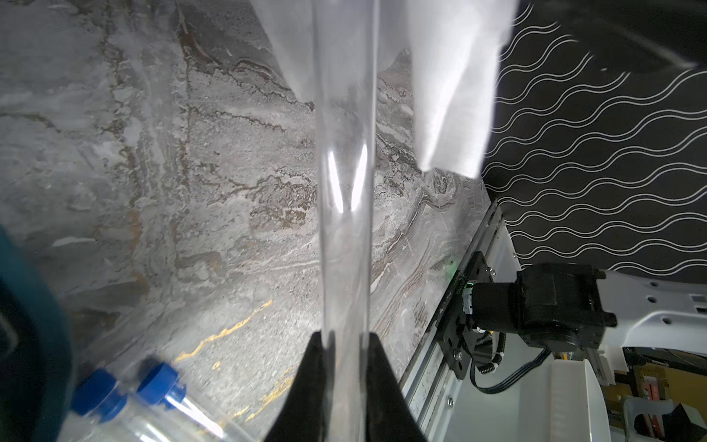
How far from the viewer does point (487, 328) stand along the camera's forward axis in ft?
1.120

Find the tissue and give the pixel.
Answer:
(452,95)

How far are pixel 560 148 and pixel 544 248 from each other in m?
0.214

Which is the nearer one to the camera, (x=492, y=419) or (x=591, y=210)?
(x=492, y=419)

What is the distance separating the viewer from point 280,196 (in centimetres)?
20.5

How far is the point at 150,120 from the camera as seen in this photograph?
0.154m

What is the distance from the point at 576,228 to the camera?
0.509m

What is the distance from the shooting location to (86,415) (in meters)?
0.111

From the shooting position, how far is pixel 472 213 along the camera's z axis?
47.1 centimetres

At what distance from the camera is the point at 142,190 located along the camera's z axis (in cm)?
14.5

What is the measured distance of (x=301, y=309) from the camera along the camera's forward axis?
0.200 metres

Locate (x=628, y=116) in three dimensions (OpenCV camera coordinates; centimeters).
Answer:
(46.7, -14.5, 41.1)

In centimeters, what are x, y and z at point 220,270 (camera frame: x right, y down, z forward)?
(-8.5, 3.8, 16.6)

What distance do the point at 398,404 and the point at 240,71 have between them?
0.229 meters

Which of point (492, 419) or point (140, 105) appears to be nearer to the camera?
point (140, 105)

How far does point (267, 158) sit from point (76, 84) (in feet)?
0.362

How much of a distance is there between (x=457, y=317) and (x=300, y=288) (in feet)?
0.821

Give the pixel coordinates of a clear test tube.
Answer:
(345, 192)
